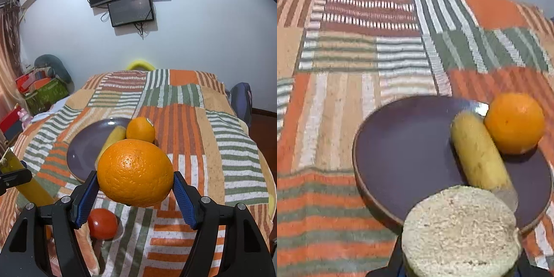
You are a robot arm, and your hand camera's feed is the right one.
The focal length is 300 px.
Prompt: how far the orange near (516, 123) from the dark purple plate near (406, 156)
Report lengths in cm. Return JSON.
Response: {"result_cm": 11.2}

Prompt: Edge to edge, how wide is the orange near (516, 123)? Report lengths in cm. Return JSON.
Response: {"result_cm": 6.3}

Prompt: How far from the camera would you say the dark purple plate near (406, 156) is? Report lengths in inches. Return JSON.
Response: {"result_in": 11.1}

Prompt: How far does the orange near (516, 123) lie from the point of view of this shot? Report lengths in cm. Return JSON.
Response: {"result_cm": 29.2}

